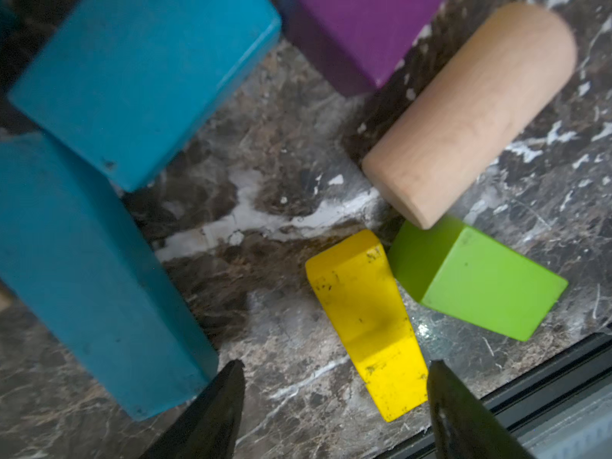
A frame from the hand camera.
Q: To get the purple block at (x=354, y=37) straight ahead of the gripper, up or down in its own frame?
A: up
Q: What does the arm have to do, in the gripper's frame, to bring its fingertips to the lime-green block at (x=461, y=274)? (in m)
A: 0.043 to the right, then 0.036 up, then 0.008 forward
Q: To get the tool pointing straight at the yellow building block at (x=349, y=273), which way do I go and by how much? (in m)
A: 0.005 to the right, then 0.032 up
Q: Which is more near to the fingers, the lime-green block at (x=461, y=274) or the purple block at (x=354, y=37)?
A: lime-green block
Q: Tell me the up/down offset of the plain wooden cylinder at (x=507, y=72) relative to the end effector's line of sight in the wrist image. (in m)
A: 0.092 up
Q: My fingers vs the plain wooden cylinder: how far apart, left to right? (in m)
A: 0.046 to the right
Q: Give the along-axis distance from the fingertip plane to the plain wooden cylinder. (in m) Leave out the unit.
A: 0.016
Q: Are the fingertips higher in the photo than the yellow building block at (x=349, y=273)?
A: no
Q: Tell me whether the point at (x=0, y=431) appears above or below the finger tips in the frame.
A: below
